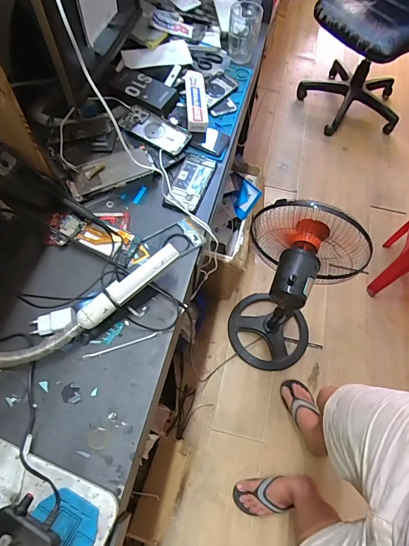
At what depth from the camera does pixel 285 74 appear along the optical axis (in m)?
2.251

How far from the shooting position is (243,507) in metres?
1.115

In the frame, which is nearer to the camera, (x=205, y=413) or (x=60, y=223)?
(x=60, y=223)

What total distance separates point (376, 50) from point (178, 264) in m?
1.663

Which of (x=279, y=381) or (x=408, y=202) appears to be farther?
(x=408, y=202)

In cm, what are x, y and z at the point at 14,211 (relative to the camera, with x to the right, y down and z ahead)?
(-36.2, -11.6, 66.7)

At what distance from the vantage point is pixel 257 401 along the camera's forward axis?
1.292 meters

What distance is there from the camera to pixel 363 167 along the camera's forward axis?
1852 millimetres

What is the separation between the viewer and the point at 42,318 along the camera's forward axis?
0.586 metres

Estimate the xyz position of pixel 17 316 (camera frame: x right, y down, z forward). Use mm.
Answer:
(-319, 74, 593)

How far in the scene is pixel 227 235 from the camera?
138.5 centimetres

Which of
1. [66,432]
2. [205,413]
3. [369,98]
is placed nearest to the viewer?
[66,432]

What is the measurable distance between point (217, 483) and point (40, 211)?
40.35 inches

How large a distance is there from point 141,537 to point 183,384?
0.496m

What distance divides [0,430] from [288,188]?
63.11 inches

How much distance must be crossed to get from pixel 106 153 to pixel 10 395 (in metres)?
0.494

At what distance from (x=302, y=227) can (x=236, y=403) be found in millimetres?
700

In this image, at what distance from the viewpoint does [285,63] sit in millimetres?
2271

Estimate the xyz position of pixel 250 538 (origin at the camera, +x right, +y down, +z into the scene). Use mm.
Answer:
(148, 850, 1095)

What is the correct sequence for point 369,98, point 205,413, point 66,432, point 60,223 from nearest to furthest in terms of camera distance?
point 66,432, point 60,223, point 205,413, point 369,98

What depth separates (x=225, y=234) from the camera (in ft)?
4.513

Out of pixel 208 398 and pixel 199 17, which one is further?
pixel 208 398

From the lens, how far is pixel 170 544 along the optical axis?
3.536 feet
